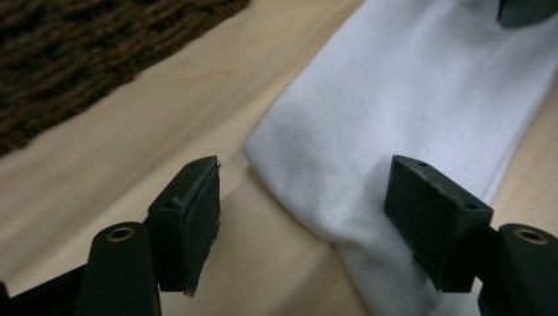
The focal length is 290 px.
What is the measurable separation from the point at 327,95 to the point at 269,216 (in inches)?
1.97

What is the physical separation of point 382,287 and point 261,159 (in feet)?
0.17

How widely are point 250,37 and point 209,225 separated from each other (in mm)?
108

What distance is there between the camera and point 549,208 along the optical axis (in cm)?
11.4

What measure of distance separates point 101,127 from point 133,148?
0.063 ft

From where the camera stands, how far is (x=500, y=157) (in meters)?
0.10

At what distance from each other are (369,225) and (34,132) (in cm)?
13.7

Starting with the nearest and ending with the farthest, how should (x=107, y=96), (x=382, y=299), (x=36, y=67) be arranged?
1. (x=382, y=299)
2. (x=36, y=67)
3. (x=107, y=96)

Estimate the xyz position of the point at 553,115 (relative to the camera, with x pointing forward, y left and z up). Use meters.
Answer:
(0.133, -0.129, 0.020)

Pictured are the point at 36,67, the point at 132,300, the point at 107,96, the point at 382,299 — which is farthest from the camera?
the point at 107,96

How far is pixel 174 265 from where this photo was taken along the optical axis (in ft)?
0.21

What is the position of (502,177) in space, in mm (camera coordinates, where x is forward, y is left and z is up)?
(110, -87, -7)

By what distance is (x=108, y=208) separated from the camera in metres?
0.11

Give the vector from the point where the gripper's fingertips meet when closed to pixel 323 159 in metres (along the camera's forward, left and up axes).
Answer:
(-0.022, -0.005, 0.007)

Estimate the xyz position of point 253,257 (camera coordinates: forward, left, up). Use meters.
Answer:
(0.104, 0.009, -0.036)

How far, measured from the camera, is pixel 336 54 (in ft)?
0.34

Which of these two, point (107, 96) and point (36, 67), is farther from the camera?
point (107, 96)

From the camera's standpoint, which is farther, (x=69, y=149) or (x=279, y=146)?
(x=69, y=149)

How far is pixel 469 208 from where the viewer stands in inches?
2.53

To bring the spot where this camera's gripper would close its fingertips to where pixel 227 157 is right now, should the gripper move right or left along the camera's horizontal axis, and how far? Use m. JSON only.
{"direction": "left", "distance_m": 0.031}

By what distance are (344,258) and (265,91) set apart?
0.08m

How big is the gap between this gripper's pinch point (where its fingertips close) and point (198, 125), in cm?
5.2

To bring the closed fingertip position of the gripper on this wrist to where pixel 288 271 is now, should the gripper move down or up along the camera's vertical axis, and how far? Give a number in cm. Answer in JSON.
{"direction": "down", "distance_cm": 3.3}

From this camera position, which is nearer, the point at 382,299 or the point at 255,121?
the point at 382,299

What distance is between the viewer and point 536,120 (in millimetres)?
132

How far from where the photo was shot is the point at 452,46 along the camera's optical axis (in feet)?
0.38

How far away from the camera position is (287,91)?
0.10m
